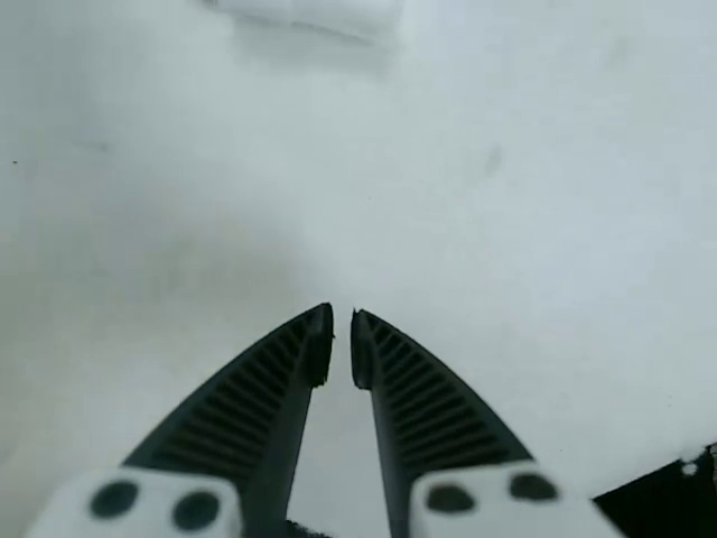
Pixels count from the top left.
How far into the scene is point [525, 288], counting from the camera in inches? roughly 6.5 inches
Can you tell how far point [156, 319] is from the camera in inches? roughly 6.7 inches
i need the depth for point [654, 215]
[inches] roughly 6.2 inches
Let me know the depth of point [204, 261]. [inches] roughly 6.4 inches
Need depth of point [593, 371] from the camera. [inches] roughly 7.0 inches
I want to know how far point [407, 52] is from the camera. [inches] roughly 5.4 inches
